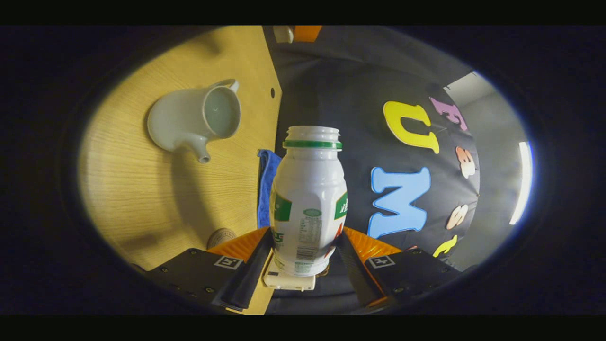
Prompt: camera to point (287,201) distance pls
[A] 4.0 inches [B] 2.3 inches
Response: A

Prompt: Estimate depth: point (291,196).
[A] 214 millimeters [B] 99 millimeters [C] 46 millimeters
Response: B

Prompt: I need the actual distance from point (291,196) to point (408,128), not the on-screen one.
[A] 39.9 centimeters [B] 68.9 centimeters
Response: B

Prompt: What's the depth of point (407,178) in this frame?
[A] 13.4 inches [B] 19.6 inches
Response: B

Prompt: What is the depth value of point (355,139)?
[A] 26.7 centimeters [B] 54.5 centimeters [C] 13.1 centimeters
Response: B

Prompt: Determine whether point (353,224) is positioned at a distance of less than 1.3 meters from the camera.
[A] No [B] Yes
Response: B

